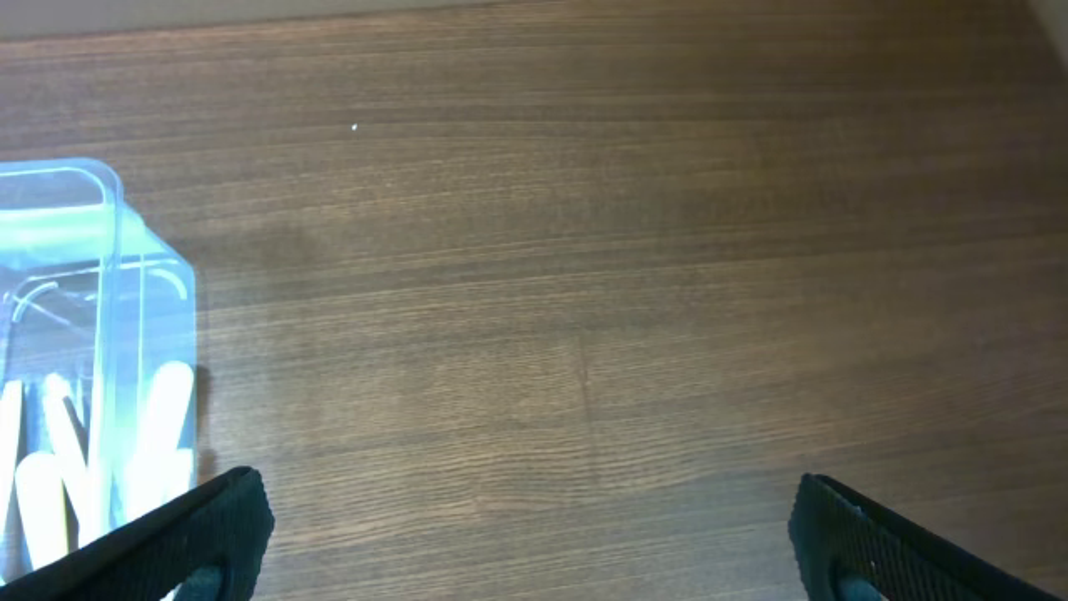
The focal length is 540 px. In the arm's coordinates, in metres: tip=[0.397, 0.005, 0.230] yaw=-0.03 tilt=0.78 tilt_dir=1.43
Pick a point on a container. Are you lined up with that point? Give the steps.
Container: at (75, 257)
Going straight down, the gripper lands at: (485, 493)
Gap right in the image ~ -0.258 m
Gap up in the image ~ 0.134 m
Image right, in the arm's axes = (cos(yaw), sin(yaw)) = (cos(-0.03), sin(-0.03)) = (1.000, -0.030)
Image up, in the arm's axes = (-sin(yaw), cos(yaw)) = (0.030, 1.000)
Move = gap right * image right + gap up * image up = -0.258 * (1.000, -0.030) + 0.134 * (0.030, 1.000) = (-0.254, 0.142) m
Target = tip + move = (0.397, 0.005) + (-0.254, 0.142) = (0.143, 0.147) m
Distance to move = sqrt((-0.254)**2 + 0.142**2) = 0.291 m
Lined up (within 0.02 m)? 0.291 >= 0.02, so no
